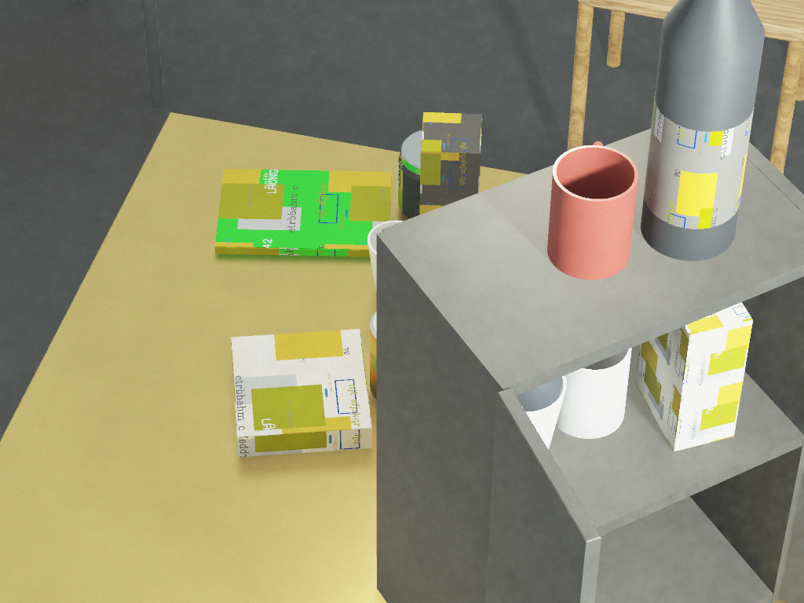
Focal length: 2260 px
What distance separates the box @ [301, 392] from the camera? A rough figure will do.
Answer: Depth: 2.6 metres.
For this image, determine the depth of the book @ [301, 211]. A rough figure will do.
Answer: 2.9 metres from the camera.
The mug @ [592, 211] and point [179, 52]: which is further from the camera?
Answer: Point [179, 52], it's more distant.
